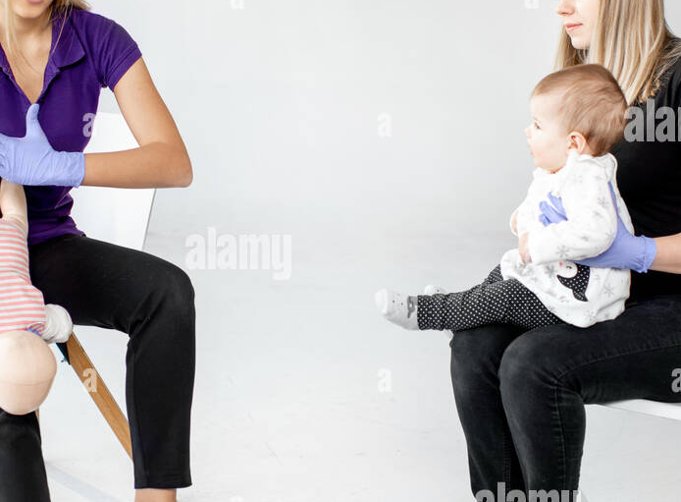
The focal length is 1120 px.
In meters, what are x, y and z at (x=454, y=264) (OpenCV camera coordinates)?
(0.49, 0.06, 4.85)

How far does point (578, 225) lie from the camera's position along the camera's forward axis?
1883 mm

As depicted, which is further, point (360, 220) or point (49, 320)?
point (360, 220)

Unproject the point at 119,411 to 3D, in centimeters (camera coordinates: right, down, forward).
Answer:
(-48, 35, 239)

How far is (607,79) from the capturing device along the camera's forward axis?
198 centimetres

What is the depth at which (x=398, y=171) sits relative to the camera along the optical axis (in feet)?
18.2

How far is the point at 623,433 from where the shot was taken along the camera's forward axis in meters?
2.96

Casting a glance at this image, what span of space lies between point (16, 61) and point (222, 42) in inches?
126

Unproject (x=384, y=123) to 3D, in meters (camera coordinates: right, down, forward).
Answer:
(0.21, -0.62, 5.50)

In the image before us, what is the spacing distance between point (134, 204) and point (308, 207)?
2.84m

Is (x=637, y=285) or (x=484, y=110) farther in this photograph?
(x=484, y=110)

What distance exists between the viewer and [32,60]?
219cm

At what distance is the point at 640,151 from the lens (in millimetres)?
2059

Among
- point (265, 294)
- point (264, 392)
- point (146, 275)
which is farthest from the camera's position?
point (265, 294)

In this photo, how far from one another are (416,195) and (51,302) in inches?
140

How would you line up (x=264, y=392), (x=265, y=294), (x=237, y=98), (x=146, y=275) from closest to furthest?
1. (x=146, y=275)
2. (x=264, y=392)
3. (x=265, y=294)
4. (x=237, y=98)

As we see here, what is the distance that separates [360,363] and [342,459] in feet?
2.51

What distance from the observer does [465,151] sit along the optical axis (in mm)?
5577

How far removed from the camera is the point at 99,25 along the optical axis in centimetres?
225

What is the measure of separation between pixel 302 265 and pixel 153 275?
9.01 feet

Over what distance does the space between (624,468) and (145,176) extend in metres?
1.36

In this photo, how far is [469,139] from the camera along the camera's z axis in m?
5.57
